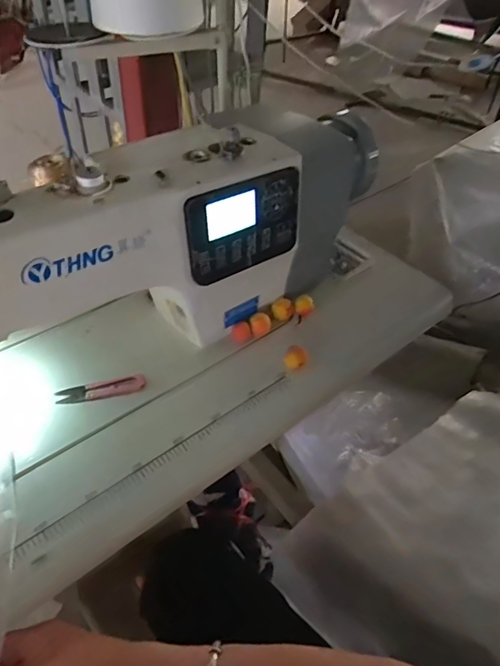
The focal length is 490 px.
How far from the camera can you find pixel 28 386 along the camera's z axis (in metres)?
0.56

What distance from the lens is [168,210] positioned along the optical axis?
0.47 metres

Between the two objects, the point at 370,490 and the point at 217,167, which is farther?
the point at 370,490

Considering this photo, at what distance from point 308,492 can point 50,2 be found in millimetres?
1812

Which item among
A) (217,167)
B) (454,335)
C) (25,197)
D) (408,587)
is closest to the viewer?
(25,197)

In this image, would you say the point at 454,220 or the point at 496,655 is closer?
the point at 496,655

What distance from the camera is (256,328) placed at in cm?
62.4

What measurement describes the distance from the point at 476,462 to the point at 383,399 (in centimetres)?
26.1

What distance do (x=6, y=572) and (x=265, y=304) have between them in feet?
1.38

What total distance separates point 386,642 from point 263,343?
465 millimetres

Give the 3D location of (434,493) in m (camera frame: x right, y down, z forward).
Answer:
(0.302, 0.263, 0.800)

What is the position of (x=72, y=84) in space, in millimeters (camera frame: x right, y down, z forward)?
(-648, -907, 1786)

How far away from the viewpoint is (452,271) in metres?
1.50

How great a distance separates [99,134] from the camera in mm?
1864

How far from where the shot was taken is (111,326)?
688 mm

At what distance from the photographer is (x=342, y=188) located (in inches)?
24.39

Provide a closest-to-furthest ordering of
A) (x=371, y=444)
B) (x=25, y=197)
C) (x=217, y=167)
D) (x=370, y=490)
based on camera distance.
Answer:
(x=25, y=197) < (x=217, y=167) < (x=370, y=490) < (x=371, y=444)

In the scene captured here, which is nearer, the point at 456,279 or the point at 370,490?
the point at 370,490

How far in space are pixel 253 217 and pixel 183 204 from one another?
0.09 meters

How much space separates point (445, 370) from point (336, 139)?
2.463 feet

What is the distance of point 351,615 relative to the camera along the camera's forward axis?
2.383 ft

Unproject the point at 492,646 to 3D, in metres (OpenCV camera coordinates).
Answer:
(0.319, 0.413, 0.644)

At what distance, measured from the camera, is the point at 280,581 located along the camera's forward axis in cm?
76.4
